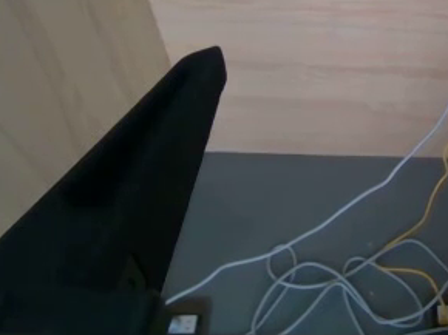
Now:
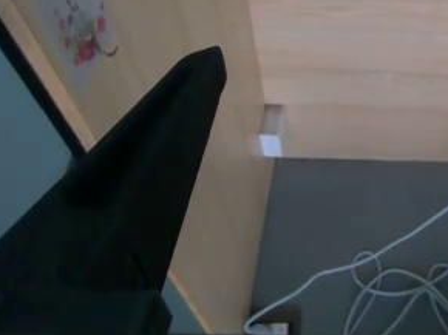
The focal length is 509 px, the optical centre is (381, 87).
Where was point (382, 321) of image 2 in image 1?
[290, 314]
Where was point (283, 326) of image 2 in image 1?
[192, 318]
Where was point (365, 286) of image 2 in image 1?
[278, 279]
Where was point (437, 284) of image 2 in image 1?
[351, 278]
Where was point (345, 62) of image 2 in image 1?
[252, 55]
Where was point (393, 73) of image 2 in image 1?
[302, 66]
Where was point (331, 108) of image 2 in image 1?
[248, 102]
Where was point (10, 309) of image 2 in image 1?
on the gripper
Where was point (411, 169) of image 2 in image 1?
[335, 163]
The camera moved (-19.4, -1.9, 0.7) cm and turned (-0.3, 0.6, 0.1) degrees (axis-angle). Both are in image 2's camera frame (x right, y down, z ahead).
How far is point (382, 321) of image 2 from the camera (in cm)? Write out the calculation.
Same point in image 1: (290, 314)
Lens distortion: small
With the camera's turn undone = (290, 314) rotated by (0.3, -0.6, -0.1) degrees = (285, 311)
Disparity in x = 285 - 382 = -97 px
Pixels from centre = 285 - 381 = -96 px
Depth = (focal length * move right - pixels from centre * move ahead) / disparity = (509 * (-19.4) - (-96) * 0.7) / (-97) = (-9874.6 - (-67.2)) / (-97) = -9807.4 / (-97) = 101.1 cm
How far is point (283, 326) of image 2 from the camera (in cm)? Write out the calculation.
Same point in image 1: (192, 318)
Lens distortion: small
With the camera's turn undone = (192, 318) rotated by (0.3, -0.6, -0.1) degrees = (187, 316)
Disparity in x = 187 - 283 = -96 px
Pixels from centre = 187 - 381 = -194 px
Depth = (focal length * move right - pixels from centre * move ahead) / disparity = (509 * (-19.4) - (-194) * 0.7) / (-96) = (-9874.6 - (-135.8)) / (-96) = -9738.8 / (-96) = 101.4 cm
